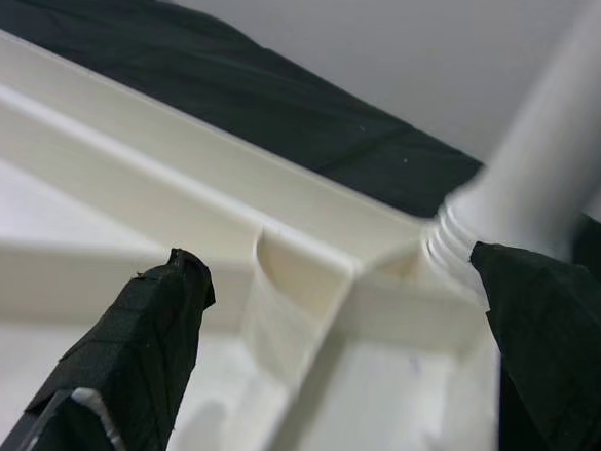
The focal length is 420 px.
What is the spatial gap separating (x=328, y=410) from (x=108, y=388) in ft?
0.322

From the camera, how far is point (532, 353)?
77 millimetres

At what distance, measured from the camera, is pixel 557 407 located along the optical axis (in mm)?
70

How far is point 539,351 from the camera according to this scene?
7.5 cm

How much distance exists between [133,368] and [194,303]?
0.096 ft

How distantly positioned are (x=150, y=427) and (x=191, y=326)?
0.077 feet

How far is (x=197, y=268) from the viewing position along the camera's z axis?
9.9 centimetres

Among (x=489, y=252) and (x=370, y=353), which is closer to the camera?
(x=489, y=252)

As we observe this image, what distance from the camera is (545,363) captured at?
0.243 ft

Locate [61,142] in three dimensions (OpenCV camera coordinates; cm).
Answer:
(-12.2, -4.2, 21.6)

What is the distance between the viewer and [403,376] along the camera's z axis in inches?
6.50

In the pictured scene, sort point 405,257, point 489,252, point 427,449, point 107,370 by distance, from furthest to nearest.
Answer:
point 405,257, point 427,449, point 489,252, point 107,370

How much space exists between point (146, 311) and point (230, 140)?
18.1 centimetres

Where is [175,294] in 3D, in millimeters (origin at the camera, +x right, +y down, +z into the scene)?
(-25, 14, 83)

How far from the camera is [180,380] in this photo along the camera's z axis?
0.279 ft

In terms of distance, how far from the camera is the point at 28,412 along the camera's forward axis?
0.058m

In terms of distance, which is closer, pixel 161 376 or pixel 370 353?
pixel 161 376
